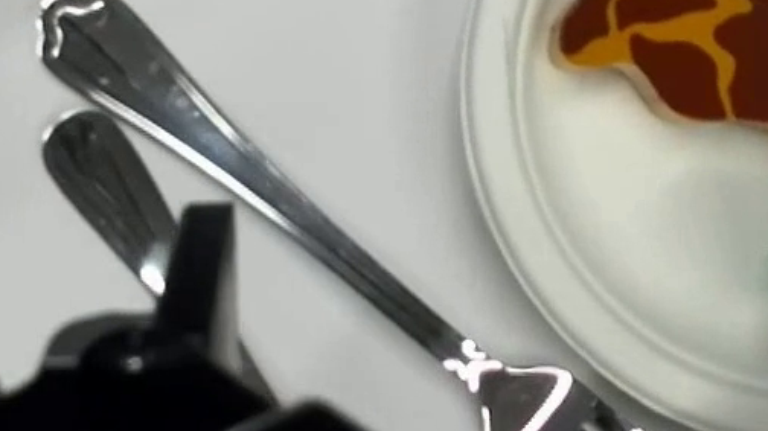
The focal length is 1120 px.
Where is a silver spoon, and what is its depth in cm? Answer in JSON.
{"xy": [95, 165], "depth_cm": 25.0}
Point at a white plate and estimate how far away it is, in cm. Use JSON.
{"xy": [637, 203], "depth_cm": 25.1}
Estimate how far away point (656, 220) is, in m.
0.251
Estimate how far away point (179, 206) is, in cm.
25.1
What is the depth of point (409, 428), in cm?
24.9
